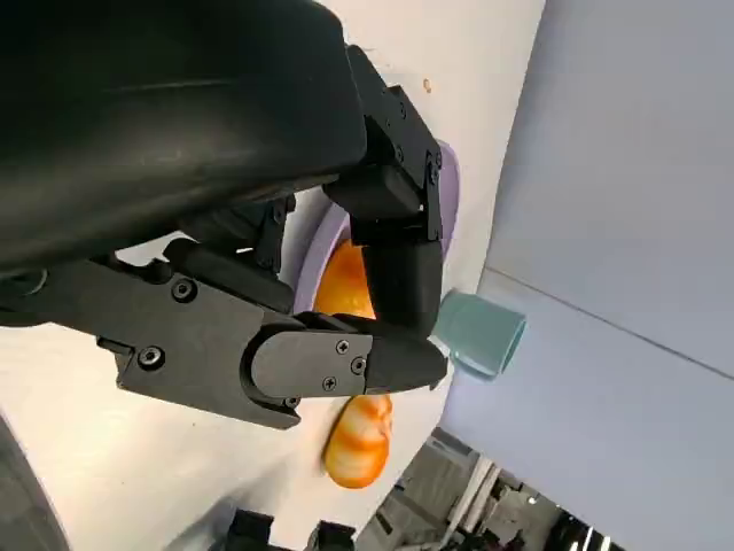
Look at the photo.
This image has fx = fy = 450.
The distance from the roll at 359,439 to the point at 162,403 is 225 millimeters.
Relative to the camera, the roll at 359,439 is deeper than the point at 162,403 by 186 millimeters.
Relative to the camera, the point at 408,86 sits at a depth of 308 millimeters.
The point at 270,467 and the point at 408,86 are 305 millimeters apart.
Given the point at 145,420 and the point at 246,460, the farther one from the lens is the point at 246,460.
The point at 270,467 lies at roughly 357 millimeters from the camera.
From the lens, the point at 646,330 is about 547 millimeters away.
